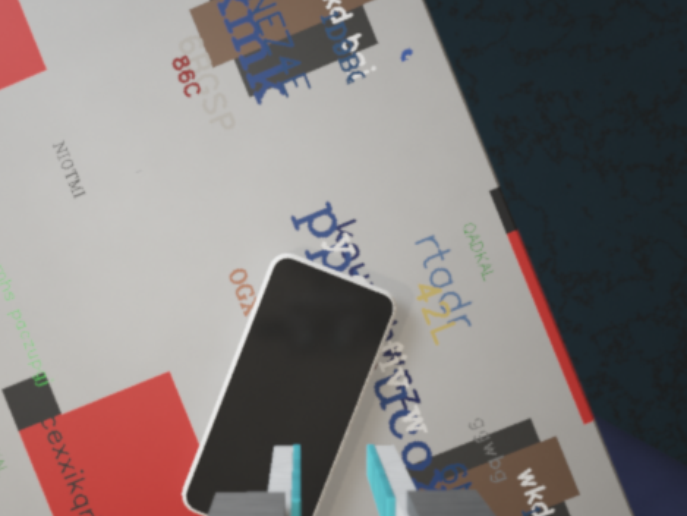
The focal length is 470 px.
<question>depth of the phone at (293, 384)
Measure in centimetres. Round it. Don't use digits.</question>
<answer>Twenty-four centimetres</answer>
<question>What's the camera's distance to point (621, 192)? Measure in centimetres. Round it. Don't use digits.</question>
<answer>One hundred one centimetres</answer>
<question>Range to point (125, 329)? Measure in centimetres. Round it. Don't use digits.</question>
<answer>Twenty-four centimetres</answer>
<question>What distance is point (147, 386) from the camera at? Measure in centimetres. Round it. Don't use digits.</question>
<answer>Twenty-four centimetres</answer>
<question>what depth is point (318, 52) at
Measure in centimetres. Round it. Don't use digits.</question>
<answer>Twenty-five centimetres</answer>
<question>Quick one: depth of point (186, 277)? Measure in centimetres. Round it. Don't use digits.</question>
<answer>Twenty-four centimetres</answer>
